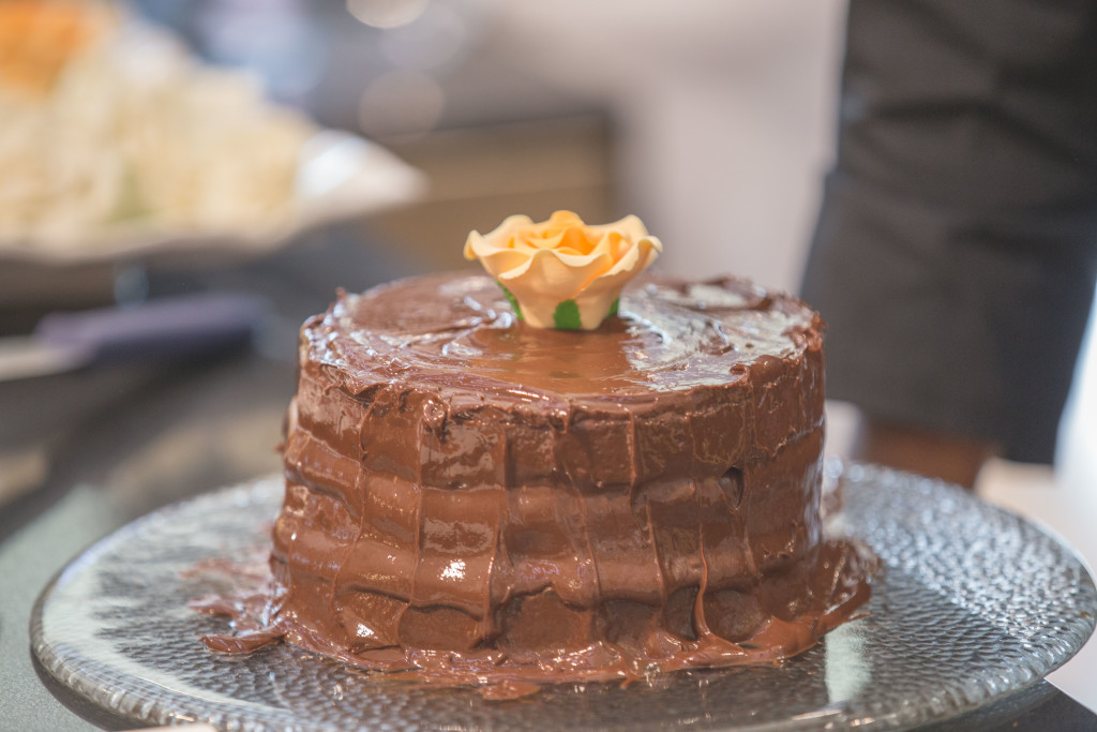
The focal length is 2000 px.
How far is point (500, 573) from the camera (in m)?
0.62
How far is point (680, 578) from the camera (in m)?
0.63
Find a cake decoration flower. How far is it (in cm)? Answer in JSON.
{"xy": [564, 266], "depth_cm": 65.8}
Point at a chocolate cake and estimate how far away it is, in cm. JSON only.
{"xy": [556, 487], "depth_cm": 62.5}
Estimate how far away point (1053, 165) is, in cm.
84.3
